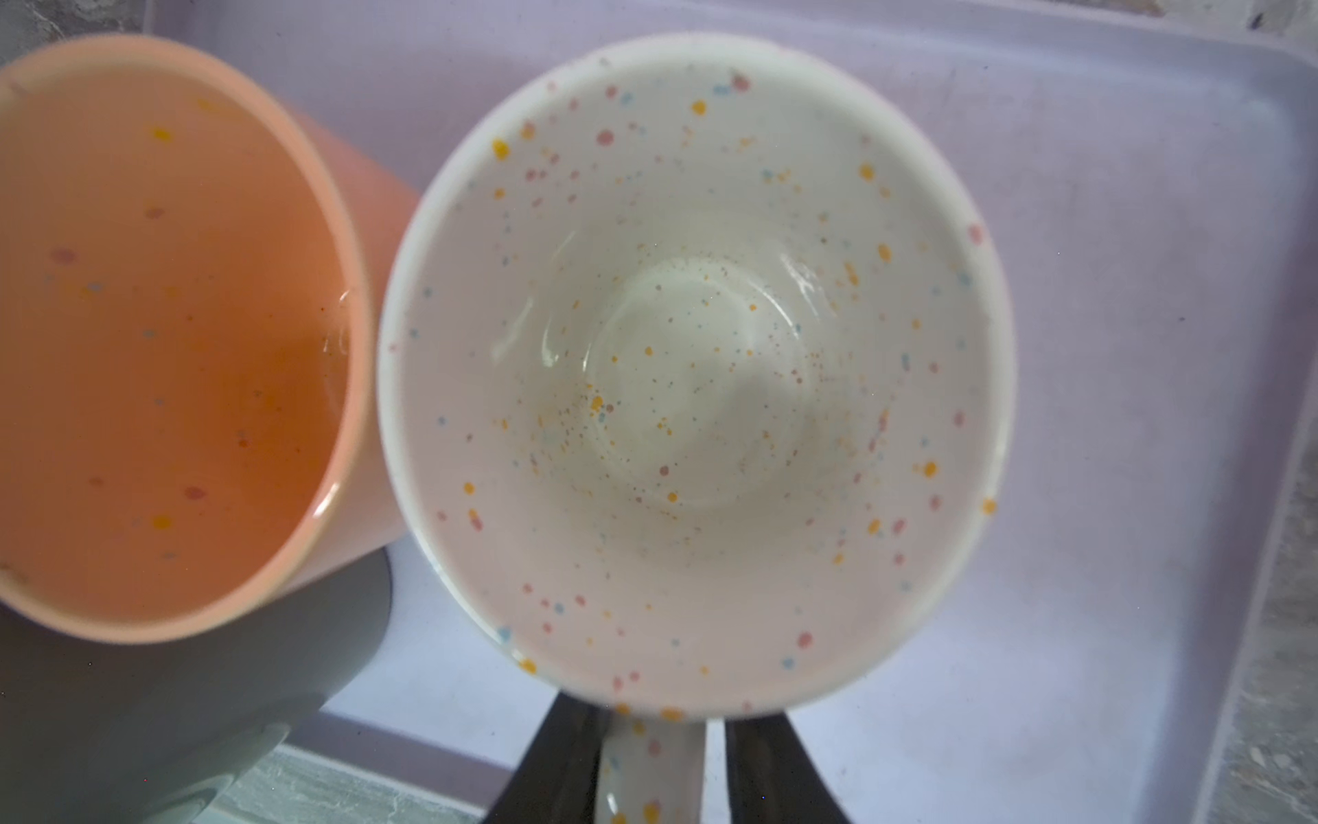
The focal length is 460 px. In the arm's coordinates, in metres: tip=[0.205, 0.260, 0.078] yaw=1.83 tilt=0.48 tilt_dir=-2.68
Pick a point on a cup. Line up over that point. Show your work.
Cup: pixel (697, 345)
Spot straight below the gripper: (662, 668)
Error right in the image ~ 0.006 m
Error up in the image ~ 0.068 m
Image right, in the arm's axes = (cos(yaw), sin(yaw)) = (cos(1.83), sin(1.83)) = (-0.256, 0.967)
Image up, in the arm's axes = (-sin(yaw), cos(yaw)) = (-0.967, -0.256)
Move = error right * image right + error up * image up = 0.006 * (-0.256, 0.967) + 0.068 * (-0.967, -0.256) = (-0.067, -0.012) m
New position = tip + move = (0.205, 0.260) + (-0.067, -0.012) = (0.138, 0.248) m
Length of the move = sqrt((-0.067)**2 + (-0.012)**2) = 0.068 m
Lined up before the move (within 0.02 m)? 0.068 >= 0.02, so no
